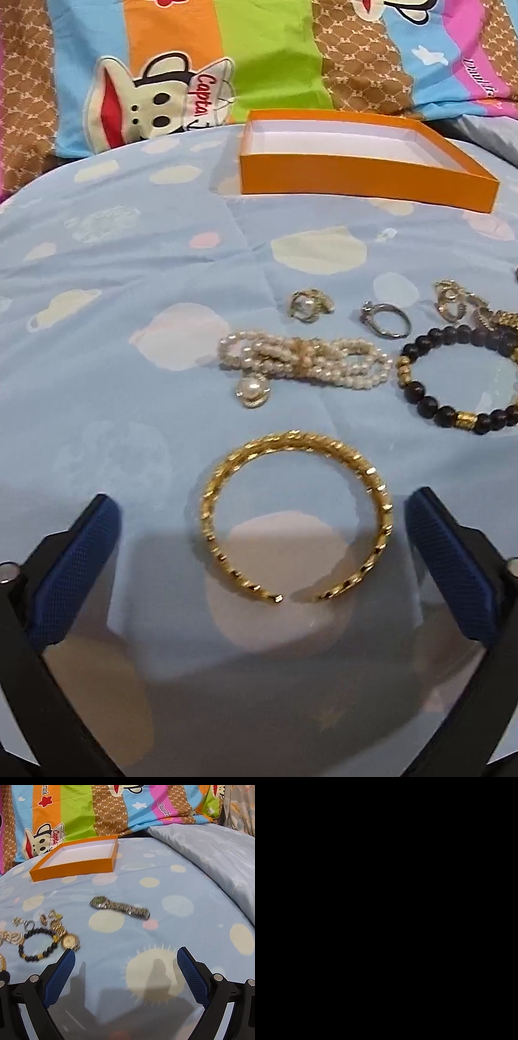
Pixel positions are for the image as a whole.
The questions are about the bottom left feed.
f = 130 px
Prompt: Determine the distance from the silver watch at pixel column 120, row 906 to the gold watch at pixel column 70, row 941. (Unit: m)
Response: roughly 0.083 meters

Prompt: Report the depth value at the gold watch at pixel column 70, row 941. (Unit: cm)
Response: About 15.0 centimeters from the camera.

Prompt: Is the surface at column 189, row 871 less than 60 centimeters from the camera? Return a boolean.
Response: True

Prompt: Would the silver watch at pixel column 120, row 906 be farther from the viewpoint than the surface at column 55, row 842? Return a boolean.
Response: False

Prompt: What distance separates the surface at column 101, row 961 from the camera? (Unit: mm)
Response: Estimated at 138 millimeters.

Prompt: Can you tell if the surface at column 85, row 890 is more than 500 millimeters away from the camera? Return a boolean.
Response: False

